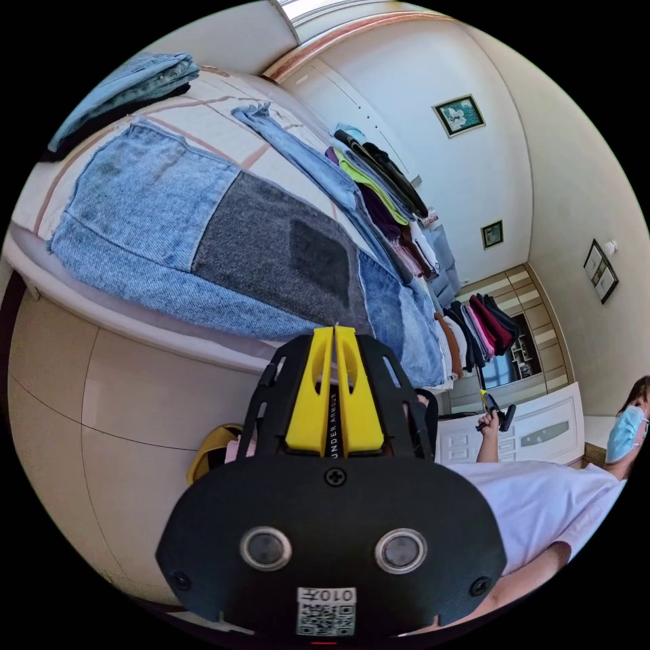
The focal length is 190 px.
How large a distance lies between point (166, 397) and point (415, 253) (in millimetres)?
1233

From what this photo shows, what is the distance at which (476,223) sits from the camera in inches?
88.75

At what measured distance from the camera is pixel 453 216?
2.226m

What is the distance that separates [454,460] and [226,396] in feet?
8.188

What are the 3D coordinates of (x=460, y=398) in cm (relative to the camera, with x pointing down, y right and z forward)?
(141.5, 278.5, 335.0)

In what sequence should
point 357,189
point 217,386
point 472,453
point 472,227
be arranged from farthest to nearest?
1. point 472,227
2. point 472,453
3. point 217,386
4. point 357,189

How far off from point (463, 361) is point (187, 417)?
130.2cm

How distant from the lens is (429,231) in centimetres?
231.8

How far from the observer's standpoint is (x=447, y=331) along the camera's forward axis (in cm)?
91.3

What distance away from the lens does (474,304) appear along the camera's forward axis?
0.879 m

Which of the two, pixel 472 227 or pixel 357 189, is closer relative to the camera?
pixel 357 189

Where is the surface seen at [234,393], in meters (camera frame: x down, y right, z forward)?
(0.286, -0.443, 0.791)

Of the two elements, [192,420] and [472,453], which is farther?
[472,453]

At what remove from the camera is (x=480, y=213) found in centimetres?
206.9

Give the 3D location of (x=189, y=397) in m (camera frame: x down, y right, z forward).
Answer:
(0.270, -0.585, 0.634)

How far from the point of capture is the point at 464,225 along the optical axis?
7.691 ft

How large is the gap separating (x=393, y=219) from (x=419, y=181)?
7.016 feet

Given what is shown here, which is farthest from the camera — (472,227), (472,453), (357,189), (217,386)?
(472,227)

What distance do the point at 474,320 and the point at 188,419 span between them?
4.706 ft

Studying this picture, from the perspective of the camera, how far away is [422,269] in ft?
2.864

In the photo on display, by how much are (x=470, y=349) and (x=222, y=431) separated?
1.201 metres

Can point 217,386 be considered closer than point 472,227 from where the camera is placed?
Yes

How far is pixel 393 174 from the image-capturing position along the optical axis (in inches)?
19.32
